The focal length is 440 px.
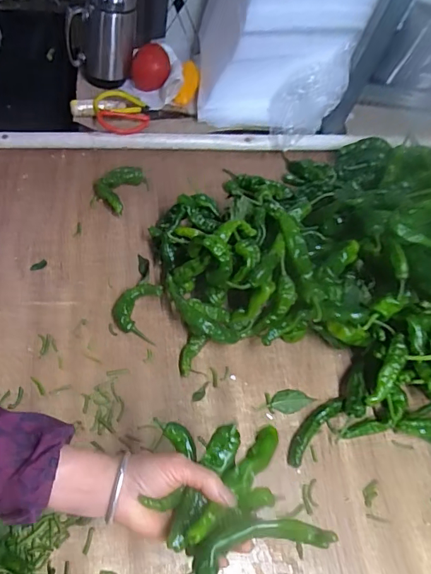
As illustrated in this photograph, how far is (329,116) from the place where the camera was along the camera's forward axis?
0.824 metres

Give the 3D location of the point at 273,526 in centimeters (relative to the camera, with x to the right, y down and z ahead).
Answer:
(4.1, 19.7, 34.9)

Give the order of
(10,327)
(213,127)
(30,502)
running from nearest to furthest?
(30,502) → (10,327) → (213,127)

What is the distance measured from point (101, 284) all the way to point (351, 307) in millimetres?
328

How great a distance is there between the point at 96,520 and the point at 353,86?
0.760 metres

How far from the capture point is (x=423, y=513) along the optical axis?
0.546 m

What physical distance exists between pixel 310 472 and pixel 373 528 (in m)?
0.086

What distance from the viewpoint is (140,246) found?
0.668m

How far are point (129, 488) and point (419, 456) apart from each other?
0.393m

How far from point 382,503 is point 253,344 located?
24.2 cm

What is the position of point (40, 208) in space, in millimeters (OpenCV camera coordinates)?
(-289, -121, 670)

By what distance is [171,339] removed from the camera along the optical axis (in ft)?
1.946

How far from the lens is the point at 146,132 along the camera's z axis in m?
0.788

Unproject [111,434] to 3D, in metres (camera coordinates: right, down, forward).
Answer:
(-0.135, 0.186, 0.507)

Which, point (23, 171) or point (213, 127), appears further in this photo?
point (213, 127)

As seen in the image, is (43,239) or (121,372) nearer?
(121,372)

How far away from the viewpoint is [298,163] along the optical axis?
2.589 ft

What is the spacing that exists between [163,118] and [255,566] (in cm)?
71.5

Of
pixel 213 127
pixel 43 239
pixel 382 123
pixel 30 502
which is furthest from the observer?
pixel 382 123

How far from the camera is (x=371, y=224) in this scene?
1.973ft

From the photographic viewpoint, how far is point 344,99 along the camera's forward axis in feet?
2.684

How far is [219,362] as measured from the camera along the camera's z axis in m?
0.588
